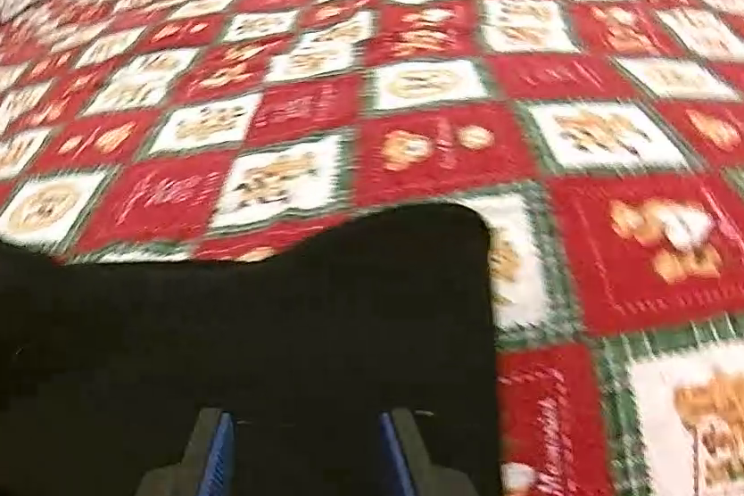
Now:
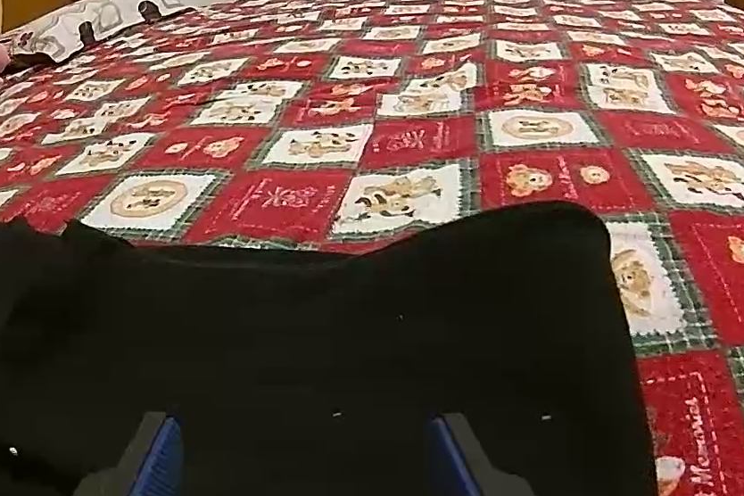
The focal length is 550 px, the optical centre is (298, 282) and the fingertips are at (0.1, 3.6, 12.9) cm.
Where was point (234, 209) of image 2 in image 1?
[120, 210]
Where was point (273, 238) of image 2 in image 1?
[155, 240]
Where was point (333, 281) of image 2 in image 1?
[224, 290]
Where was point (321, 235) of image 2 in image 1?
[200, 232]
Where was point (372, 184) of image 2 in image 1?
[253, 165]
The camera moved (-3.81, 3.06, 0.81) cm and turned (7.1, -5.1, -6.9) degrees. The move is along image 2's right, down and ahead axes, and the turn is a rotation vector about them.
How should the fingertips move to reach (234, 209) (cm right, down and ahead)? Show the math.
In image 1: (120, 210)
Lens distortion: too large to triangulate
Estimated depth ≈ 33.3 cm
Right of the camera = (x − centre x) × depth ÷ focal length = (234 − 298) × 33.3 ÷ 550 = -3.9 cm
Down from the camera = (y − centre y) × depth ÷ focal length = (209 − 282) × 33.3 ÷ 550 = -4.4 cm
Offset = (right, down, depth) − fingertips = (-3.9, -4.4, 33.3) − (0.1, 3.6, 12.9) = (-4.0, -8.0, 20.4) cm
Between the fingers? no
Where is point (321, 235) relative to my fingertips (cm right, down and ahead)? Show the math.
In image 1: (200, 232)
Lens distortion: small
Without the rotation = (200, 232) rotated by (-7.1, 5.1, 6.9) degrees = (253, 292)
Parallax in x = 253 − 321 = -68 px
Pixels from centre = 253 − 298 = -45 px
Depth = (focal length × move right − pixels from centre × move ahead) ÷ parallax = (550 × (-3.81) − (-45) × 0.81) ÷ (-68) = (-2095.5 − (-36.45)) ÷ (-68) = -2059.05 ÷ (-68) = 30.3 cm
Right of the camera = (x − centre x) × depth ÷ focal length = (321 − 298) × 30.3 ÷ 550 = 1.3 cm
Down from the camera = (y − centre y) × depth ÷ focal length = (235 − 282) × 30.3 ÷ 550 = -2.6 cm
Offset = (right, down, depth) − fingertips = (1.3, -2.6, 30.3) − (0.1, 3.6, 12.9) = (1.2, -6.2, 17.4) cm
Between the fingers? no
